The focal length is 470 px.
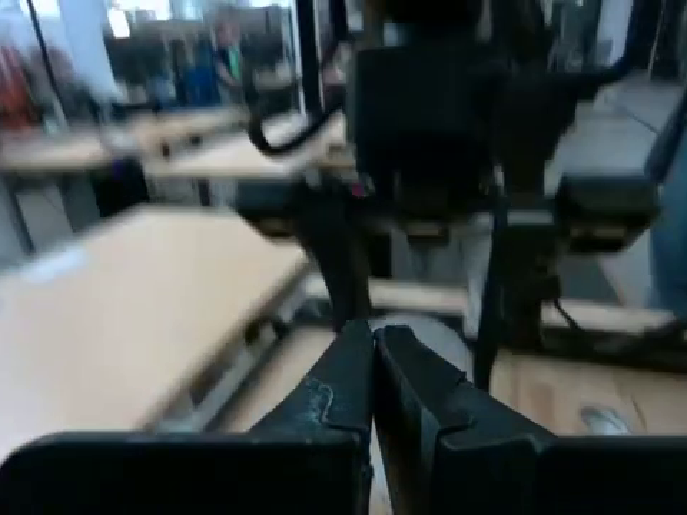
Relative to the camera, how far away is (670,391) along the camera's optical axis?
2.000 ft

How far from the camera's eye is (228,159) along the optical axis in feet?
7.959

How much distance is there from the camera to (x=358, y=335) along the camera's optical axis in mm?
95

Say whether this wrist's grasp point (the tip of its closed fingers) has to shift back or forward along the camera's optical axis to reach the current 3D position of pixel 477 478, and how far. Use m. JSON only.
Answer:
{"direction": "back", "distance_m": 0.061}

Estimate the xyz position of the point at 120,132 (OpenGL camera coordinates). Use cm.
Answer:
(-163.3, 91.8, -335.6)

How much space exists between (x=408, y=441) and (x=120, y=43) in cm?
460.6

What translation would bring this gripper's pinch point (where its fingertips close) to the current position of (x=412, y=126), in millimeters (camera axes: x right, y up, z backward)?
(16, 64, -48)

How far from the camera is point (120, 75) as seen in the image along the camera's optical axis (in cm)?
390.9

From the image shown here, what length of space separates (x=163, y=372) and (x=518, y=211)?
70.5 centimetres

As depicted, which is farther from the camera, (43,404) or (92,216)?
(92,216)

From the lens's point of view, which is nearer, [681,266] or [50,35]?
[681,266]

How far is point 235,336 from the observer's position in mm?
845

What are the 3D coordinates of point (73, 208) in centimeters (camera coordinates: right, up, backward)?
(-176.0, 32.2, -296.8)

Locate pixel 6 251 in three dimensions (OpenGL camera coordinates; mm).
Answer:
(-2442, 46, -3271)

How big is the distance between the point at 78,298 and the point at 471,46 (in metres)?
1.102

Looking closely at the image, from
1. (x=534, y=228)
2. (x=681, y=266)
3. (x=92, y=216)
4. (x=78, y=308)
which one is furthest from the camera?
(x=92, y=216)

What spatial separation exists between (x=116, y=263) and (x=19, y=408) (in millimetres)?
564

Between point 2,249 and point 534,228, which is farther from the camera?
point 2,249

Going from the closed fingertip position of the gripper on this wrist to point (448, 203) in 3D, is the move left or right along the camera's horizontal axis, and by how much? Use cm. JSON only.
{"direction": "right", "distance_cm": 3.9}

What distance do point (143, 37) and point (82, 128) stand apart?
974 millimetres

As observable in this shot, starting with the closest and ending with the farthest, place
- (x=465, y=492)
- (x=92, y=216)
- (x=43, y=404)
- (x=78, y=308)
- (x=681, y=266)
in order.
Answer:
(x=465, y=492), (x=43, y=404), (x=78, y=308), (x=681, y=266), (x=92, y=216)

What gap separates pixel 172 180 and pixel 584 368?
78.27 inches

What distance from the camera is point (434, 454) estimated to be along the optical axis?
61mm

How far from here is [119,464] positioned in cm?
3.4

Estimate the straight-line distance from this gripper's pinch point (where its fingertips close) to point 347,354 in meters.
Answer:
0.027

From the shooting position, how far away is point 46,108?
11.591 feet

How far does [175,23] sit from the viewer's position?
401.4 cm
